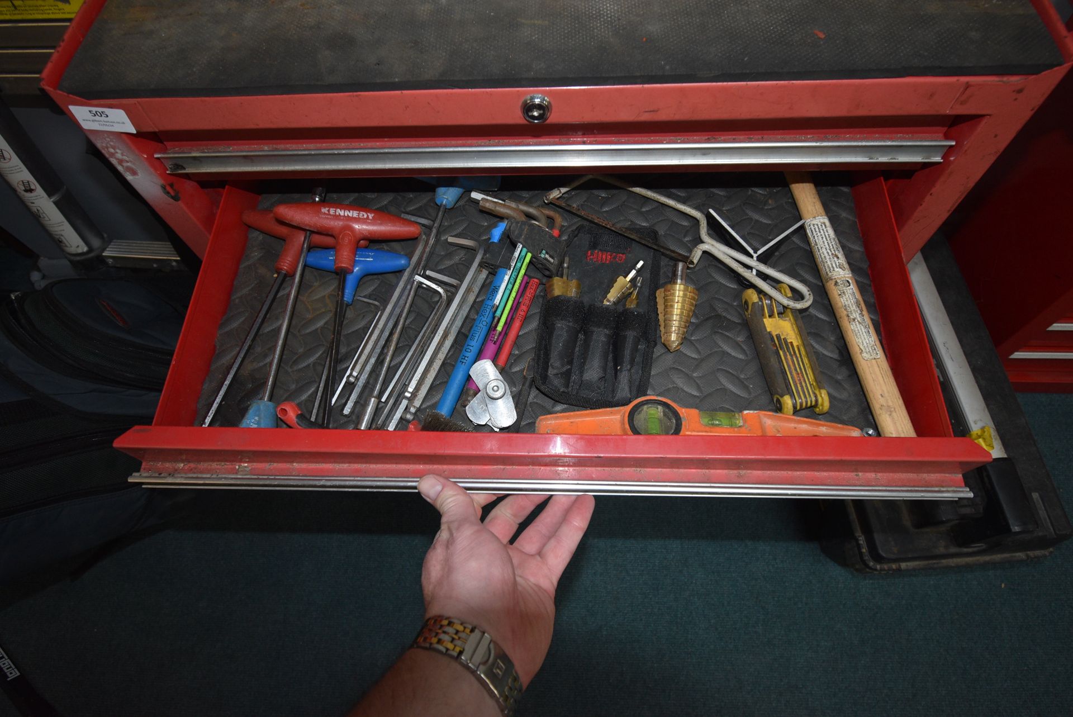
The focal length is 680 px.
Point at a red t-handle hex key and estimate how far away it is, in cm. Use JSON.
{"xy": [347, 243], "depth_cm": 52.2}
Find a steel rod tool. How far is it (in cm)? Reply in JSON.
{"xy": [281, 274], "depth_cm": 52.8}
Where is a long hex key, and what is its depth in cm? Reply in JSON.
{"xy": [289, 309], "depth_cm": 51.1}
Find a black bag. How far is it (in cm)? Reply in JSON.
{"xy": [596, 328], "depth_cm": 49.1}
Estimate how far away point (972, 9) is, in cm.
41.9
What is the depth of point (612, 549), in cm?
70.3
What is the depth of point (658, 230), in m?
0.551
